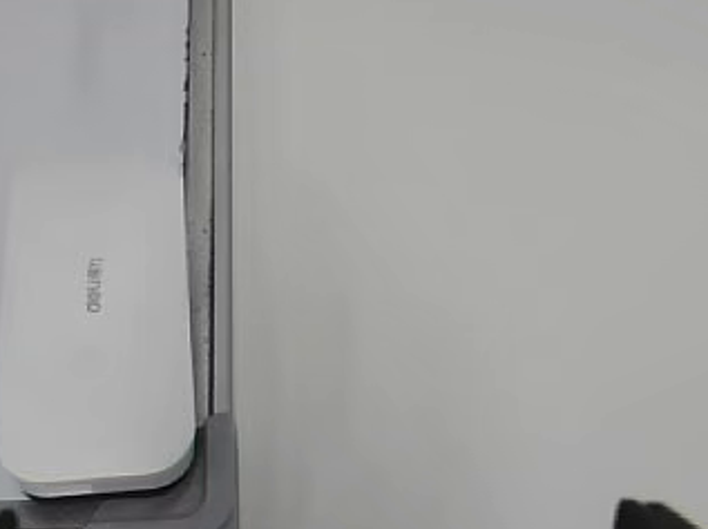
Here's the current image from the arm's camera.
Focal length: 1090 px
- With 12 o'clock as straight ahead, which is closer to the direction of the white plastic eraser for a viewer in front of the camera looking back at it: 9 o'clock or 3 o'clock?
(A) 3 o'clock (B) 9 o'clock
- (A) 3 o'clock
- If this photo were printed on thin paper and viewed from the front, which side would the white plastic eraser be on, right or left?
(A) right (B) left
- (B) left
